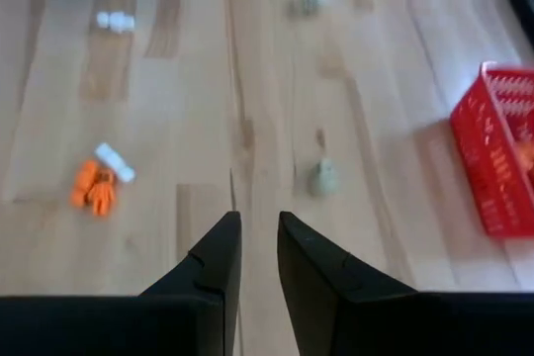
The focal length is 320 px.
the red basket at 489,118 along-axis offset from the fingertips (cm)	16.7
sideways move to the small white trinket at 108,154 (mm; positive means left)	+107
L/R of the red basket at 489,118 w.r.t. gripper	right
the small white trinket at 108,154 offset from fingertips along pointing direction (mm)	141
